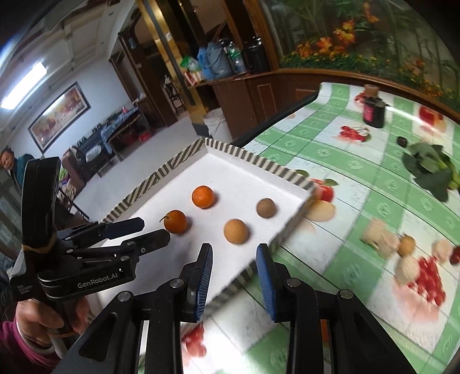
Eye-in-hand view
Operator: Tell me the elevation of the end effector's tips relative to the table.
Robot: Approximately 59 mm.
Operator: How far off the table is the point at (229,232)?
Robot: Approximately 20 mm.
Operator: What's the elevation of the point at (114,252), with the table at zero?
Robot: Approximately 93 mm.
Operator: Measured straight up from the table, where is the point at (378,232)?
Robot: Approximately 24 mm.
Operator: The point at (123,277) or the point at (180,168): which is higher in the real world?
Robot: The point at (123,277).
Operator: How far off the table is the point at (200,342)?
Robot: Approximately 0 mm.
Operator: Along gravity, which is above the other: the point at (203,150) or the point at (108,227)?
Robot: The point at (108,227).
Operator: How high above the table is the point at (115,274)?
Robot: Approximately 96 mm.
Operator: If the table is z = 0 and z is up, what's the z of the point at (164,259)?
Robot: Approximately 0 mm.
